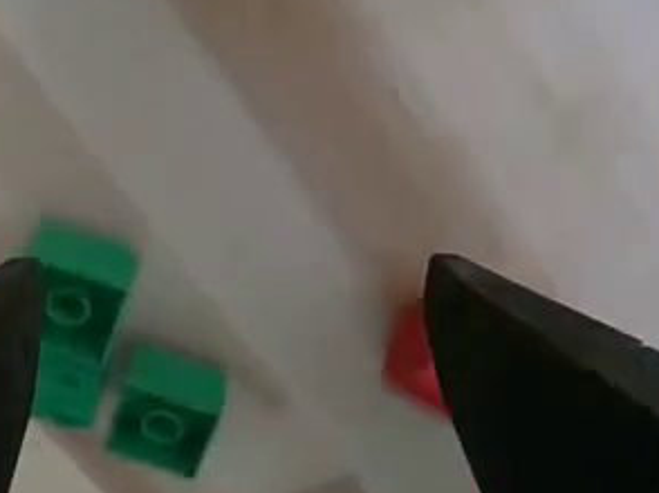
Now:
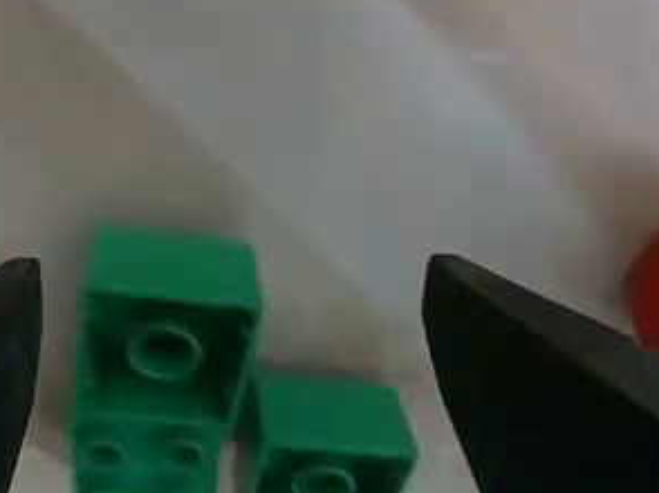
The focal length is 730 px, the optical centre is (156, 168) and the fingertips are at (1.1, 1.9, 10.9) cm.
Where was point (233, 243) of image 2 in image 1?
[125, 248]
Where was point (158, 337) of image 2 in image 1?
[66, 297]
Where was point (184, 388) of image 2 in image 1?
[76, 334]
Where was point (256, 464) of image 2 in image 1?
[117, 399]
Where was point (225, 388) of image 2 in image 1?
[102, 340]
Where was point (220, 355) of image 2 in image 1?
[102, 317]
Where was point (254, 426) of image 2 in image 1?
[120, 372]
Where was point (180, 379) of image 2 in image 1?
[73, 327]
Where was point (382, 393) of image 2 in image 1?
[210, 369]
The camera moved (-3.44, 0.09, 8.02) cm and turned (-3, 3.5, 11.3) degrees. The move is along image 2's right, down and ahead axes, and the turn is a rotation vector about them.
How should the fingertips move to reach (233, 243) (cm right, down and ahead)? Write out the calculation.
Same point in image 1: (125, 248)
Lens distortion: small
With the camera's turn undone = (125, 248) rotated by (3, -3.5, -11.3) degrees = (93, 219)
Disparity in x = 93 - 233 = -140 px
Pixels from centre = 93 - 156 = -63 px
Depth = (focal length * move right - pixels from centre * move ahead) / disparity = (730 * (-3.44) - (-63) * 8.02) / (-140) = (-2511.2 - (-505.26)) / (-140) = -2005.94 / (-140) = 14.3 cm
Right of the camera = (x - centre x) * depth / focal length = (233 - 156) * 14.3 / 730 = 1.5 cm
Down from the camera = (y - centre y) * depth / focal length = (243 - 168) * 14.3 / 730 = 1.5 cm
From the fingertips = (right, down, depth) - fingertips = (1.5, 1.5, 14.3) - (1.1, 1.9, 10.9) = (0.4, -0.4, 3.4) cm
Between the fingers? no
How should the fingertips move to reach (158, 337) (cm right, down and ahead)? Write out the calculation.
Same point in image 1: (66, 297)
Lens distortion: small
With the camera's turn undone = (66, 297) rotated by (3, -3.5, -11.3) degrees = (45, 279)
Disparity in x = 45 - 158 = -113 px
Pixels from centre = 45 - 156 = -111 px
Depth = (focal length * move right - pixels from centre * move ahead) / disparity = (730 * (-3.44) - (-111) * 8.02) / (-113) = (-2511.2 - (-890.22)) / (-113) = -1620.98 / (-113) = 14.3 cm
Right of the camera = (x - centre x) * depth / focal length = (158 - 156) * 14.3 / 730 = 0.0 cm
Down from the camera = (y - centre y) * depth / focal length = (337 - 168) * 14.3 / 730 = 3.3 cm
From the fingertips = (right, down, depth) - fingertips = (0.0, 3.3, 14.3) - (1.1, 1.9, 10.9) = (-1.1, 1.4, 3.4) cm
Between the fingers? no
